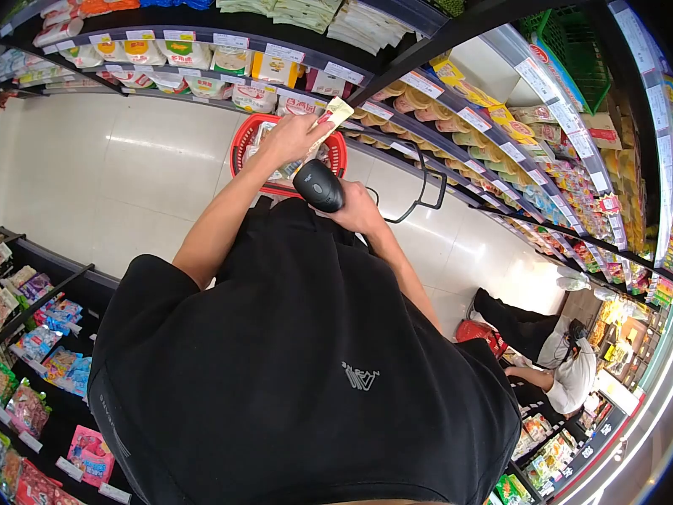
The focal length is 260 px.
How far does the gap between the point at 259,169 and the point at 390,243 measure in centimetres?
24.5

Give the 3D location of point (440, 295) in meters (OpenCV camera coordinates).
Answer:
(0.771, 0.314, 1.786)

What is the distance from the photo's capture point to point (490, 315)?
5.424ft

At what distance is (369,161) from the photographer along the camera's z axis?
1354 millimetres

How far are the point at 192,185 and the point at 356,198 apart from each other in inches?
46.16

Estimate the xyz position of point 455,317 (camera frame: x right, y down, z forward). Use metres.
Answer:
(0.956, 0.508, 1.871)

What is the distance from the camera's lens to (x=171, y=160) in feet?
3.44

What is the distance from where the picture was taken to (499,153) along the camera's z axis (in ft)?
2.17

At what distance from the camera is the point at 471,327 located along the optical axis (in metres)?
1.76

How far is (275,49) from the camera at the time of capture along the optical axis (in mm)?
450

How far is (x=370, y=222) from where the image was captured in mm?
427

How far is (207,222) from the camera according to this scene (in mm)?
357

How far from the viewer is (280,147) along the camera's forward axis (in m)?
0.37

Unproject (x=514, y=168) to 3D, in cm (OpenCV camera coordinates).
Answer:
(62.8, -29.3, 71.2)

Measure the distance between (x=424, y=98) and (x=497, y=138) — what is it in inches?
8.63

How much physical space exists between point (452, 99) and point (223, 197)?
1.696ft
